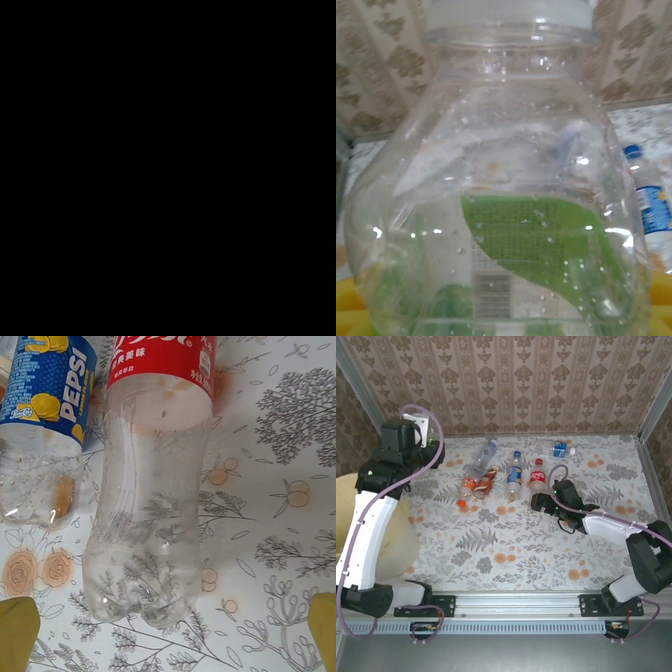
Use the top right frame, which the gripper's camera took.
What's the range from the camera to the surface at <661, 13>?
It's 47 centimetres away.

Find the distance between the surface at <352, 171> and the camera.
Somewhere near 57 centimetres.

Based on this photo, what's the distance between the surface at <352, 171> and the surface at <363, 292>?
It's about 58 centimetres.

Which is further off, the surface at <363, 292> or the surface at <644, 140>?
Probably the surface at <644, 140>.

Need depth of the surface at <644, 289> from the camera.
That's 7 centimetres.

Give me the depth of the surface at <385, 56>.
It's 48 centimetres away.

